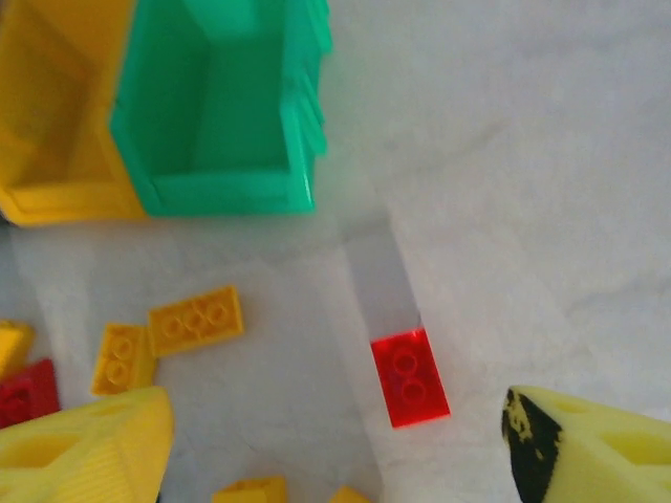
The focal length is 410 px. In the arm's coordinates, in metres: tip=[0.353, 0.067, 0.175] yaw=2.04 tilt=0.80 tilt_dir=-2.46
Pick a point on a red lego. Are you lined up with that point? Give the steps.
Red lego: at (409, 377)
Spot straight below the gripper: (390, 396)
Gap right in the image ≈ 0.011 m
Gap up in the image ≈ 0.010 m
Image right, in the arm's axes = (cos(yaw), sin(yaw)) = (cos(2.04), sin(2.04)) = (-0.452, 0.892)
Image up, in the arm's axes = (-sin(yaw), cos(yaw)) = (-0.892, -0.452)
Move = gap right · image right + gap up · image up = 0.011 · (-0.452, 0.892) + 0.010 · (-0.892, -0.452) = (-0.014, 0.005) m
New position = tip + move = (0.353, 0.067) + (-0.014, 0.005) = (0.339, 0.072) m
Distance to move = √((-0.014)² + 0.005²) = 0.015 m
Lined up (within 0.02 m)? 0.015 < 0.02, so yes
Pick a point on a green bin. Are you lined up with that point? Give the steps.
Green bin: at (220, 194)
Spot straight below the gripper: (390, 396)
Gap right in the image ≈ -0.102 m
Gap up in the image ≈ 0.124 m
Image right, in the arm's axes = (cos(yaw), sin(yaw)) = (cos(2.04), sin(2.04)) = (-0.452, 0.892)
Image up, in the arm's axes = (-sin(yaw), cos(yaw)) = (-0.892, -0.452)
Move = gap right · image right + gap up · image up = -0.102 · (-0.452, 0.892) + 0.124 · (-0.892, -0.452) = (-0.065, -0.147) m
New position = tip + move = (0.353, 0.067) + (-0.065, -0.147) = (0.288, -0.080) m
Distance to move = √((-0.065)² + (-0.147)²) = 0.161 m
Lined up (within 0.02 m)? 0.161 ≥ 0.02, so no
